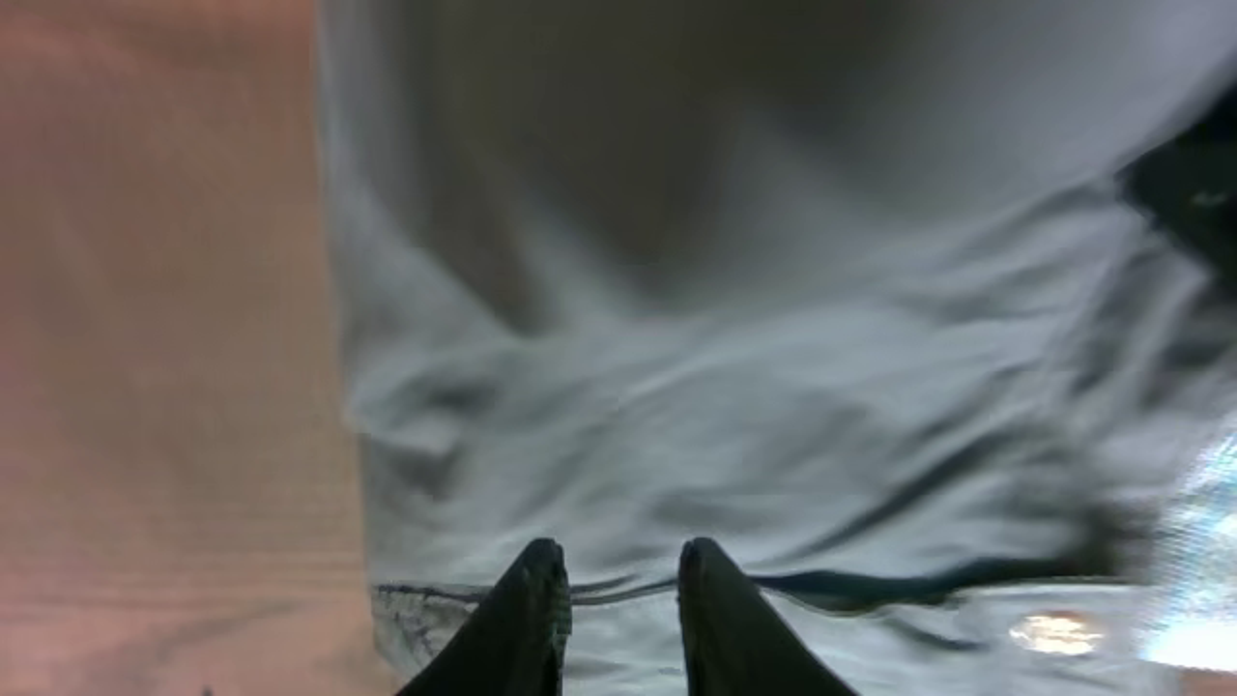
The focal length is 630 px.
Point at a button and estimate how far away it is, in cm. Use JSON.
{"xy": [1054, 631], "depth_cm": 26.0}
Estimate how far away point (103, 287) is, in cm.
18.2
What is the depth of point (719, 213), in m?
0.17
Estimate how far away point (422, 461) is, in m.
0.21
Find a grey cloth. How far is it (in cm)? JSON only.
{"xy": [770, 306], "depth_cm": 19.2}
